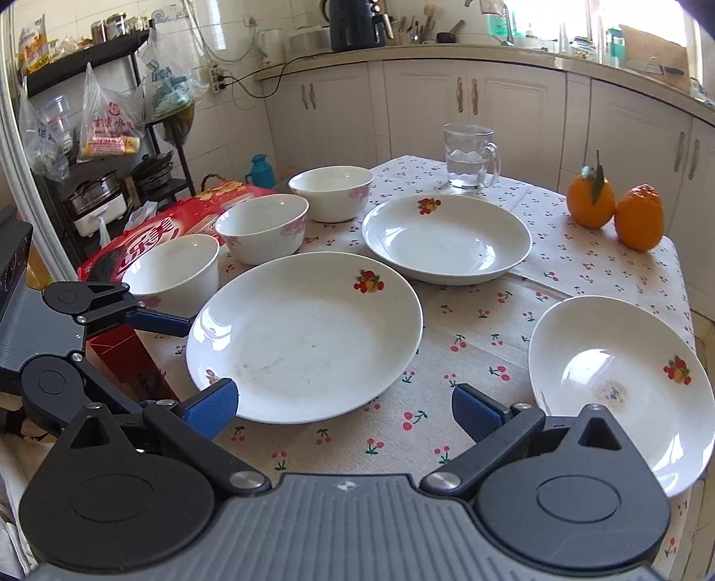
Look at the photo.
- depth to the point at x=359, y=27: 108.5 centimeters
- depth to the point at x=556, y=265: 31.6 centimeters
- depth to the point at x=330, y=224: 42.2 centimeters
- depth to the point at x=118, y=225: 104.7 centimeters
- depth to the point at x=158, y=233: 57.5 centimeters
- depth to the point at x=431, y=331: 26.8 centimeters
